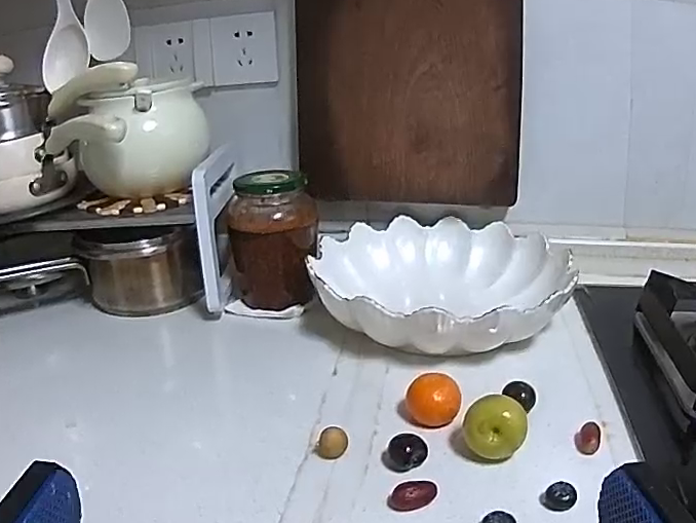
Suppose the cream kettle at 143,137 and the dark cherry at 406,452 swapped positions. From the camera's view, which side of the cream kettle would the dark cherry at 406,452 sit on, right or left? Left.
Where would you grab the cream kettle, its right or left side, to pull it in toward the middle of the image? Right.
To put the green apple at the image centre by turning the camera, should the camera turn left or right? Right.
